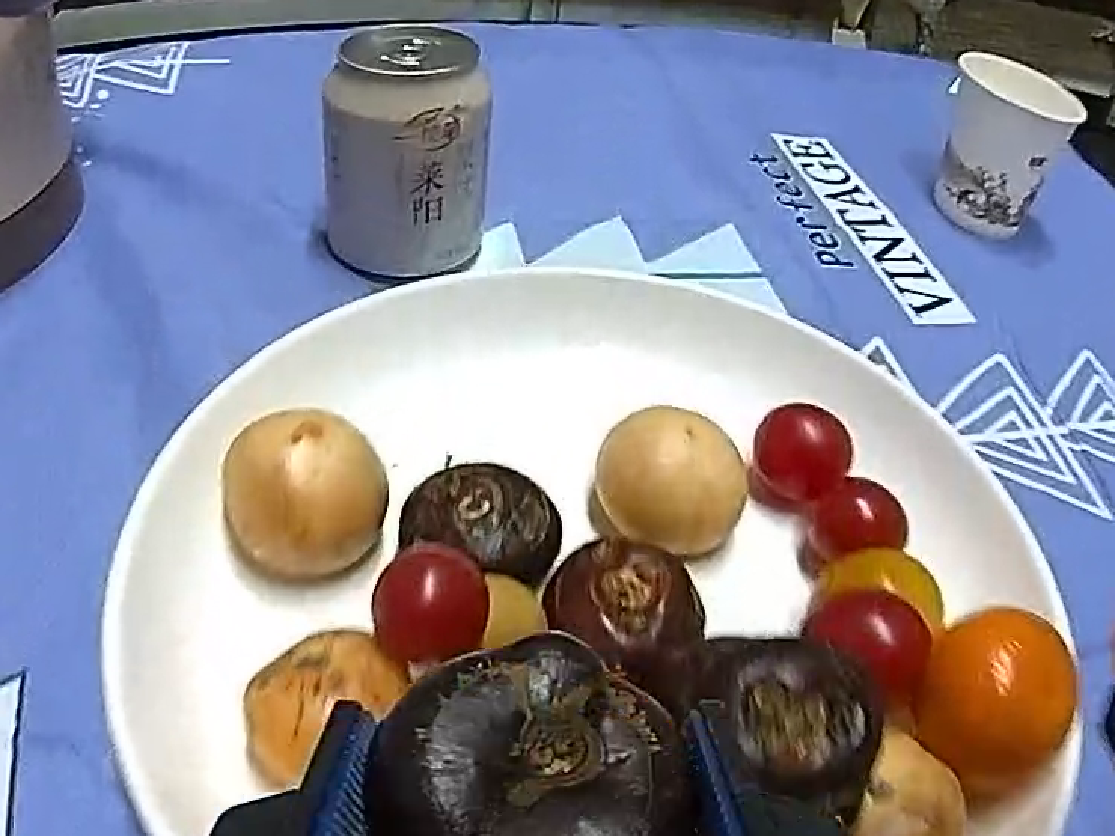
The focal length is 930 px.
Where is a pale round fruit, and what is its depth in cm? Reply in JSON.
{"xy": [665, 469], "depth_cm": 25.5}
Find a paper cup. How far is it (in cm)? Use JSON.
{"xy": [1017, 116], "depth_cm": 38.7}
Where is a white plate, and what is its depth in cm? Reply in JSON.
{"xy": [514, 368], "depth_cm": 30.8}
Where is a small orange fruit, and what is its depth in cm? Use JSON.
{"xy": [999, 687], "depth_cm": 19.3}
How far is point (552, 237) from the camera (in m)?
0.394
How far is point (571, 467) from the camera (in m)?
0.293
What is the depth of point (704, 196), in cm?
42.9
